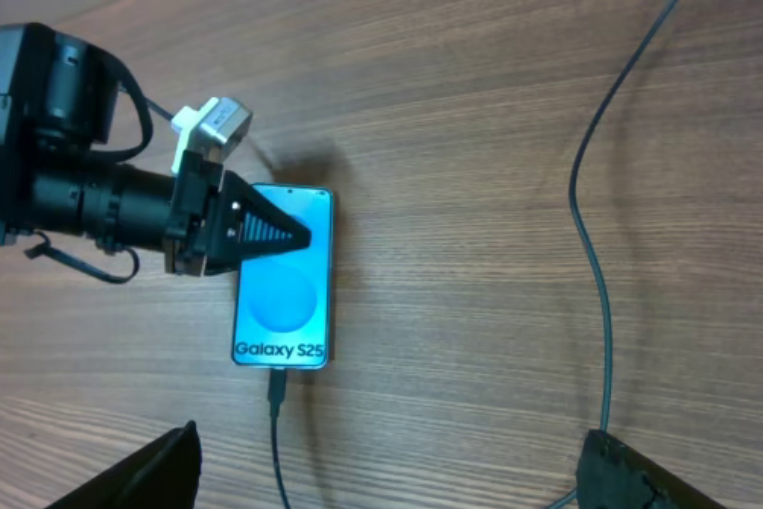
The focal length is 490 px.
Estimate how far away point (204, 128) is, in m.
0.36
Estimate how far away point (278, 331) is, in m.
0.36
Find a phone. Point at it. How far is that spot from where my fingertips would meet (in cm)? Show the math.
Where the fingertips would meet: at (387, 453), depth ~ 9.5 cm
Phone: at (280, 339), depth ~ 36.3 cm
Ahead = object depth - fingertip depth = 36.3 - 9.5 = 26.8 cm
Right of the fingertips ~ -7.9 cm
Down from the fingertips ~ 1.5 cm
Distance = sqrt(ahead**2 + right**2 + down**2) = sqrt(26.8**2 + (-7.9)**2 + 1.5**2) = 28.0 cm
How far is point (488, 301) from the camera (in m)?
0.33
